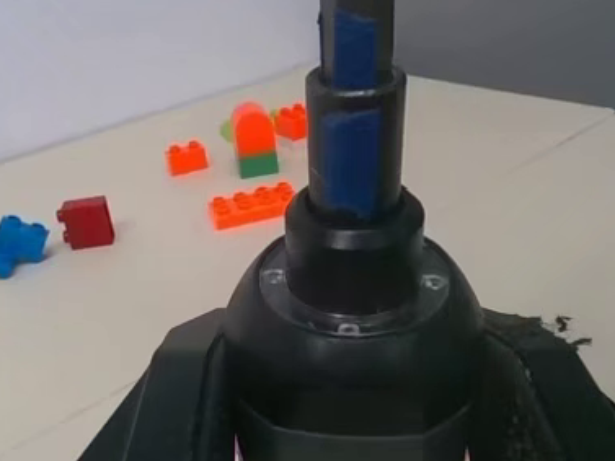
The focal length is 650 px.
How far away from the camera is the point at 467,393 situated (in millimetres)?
77

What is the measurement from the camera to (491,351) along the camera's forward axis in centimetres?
7.9

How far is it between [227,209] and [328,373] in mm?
380

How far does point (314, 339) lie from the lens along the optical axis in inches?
2.89

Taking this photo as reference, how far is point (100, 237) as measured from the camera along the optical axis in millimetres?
437

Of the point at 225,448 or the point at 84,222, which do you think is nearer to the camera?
the point at 225,448

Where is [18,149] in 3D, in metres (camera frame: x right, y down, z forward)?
(-0.285, -0.081, 0.637)

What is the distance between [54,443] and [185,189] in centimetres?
27.6

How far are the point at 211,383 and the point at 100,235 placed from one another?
38.7cm

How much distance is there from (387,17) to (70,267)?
1.260 ft

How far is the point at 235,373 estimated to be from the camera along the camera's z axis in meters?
0.08

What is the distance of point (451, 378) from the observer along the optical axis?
7.5 cm

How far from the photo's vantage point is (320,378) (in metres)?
0.07

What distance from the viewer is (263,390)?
76 mm

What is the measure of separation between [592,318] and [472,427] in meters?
0.26

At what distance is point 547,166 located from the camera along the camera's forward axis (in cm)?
50.1

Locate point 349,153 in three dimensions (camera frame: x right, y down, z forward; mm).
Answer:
(5, -8, 71)

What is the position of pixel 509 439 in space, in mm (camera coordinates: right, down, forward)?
(23, 24, 73)

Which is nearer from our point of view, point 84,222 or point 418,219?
point 418,219

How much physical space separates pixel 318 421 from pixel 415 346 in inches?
0.56

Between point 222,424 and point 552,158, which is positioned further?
point 552,158
